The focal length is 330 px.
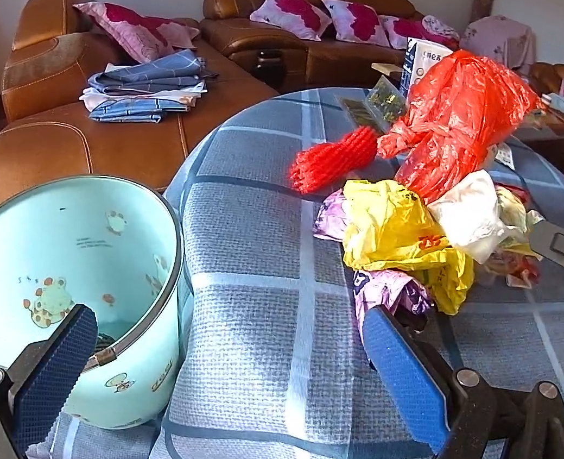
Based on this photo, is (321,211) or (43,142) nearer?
(321,211)

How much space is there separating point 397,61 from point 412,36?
562 mm

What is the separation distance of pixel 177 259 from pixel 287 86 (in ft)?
6.083

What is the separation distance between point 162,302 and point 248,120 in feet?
0.832

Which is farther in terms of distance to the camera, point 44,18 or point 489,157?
point 44,18

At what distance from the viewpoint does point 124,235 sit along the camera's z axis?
0.333 meters

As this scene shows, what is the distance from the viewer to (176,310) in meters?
0.222

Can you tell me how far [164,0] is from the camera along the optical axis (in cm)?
197.5

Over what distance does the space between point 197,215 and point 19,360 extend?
0.194 meters

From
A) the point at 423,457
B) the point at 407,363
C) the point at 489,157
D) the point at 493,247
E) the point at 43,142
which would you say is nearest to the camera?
the point at 407,363

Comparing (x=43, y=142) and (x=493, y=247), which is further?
(x=43, y=142)

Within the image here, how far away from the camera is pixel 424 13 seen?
2825 mm

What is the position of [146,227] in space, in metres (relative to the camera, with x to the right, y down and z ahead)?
(-0.132, -0.001, 0.312)

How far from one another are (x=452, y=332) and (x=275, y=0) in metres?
2.348

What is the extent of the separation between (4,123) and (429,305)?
102.76 inches

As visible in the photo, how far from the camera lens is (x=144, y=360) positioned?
8.50 inches

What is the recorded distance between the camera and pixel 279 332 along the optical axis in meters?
0.182

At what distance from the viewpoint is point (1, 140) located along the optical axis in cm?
72.2

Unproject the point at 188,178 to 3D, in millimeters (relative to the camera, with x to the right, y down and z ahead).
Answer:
(-83, -46, 290)

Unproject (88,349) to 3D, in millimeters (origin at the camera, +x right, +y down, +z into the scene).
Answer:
(-61, 40, 91)

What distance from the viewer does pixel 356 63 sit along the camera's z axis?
1890 mm

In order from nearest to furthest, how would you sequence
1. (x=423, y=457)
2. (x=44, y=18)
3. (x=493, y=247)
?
(x=423, y=457) < (x=493, y=247) < (x=44, y=18)

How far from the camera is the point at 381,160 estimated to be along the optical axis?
34.9cm
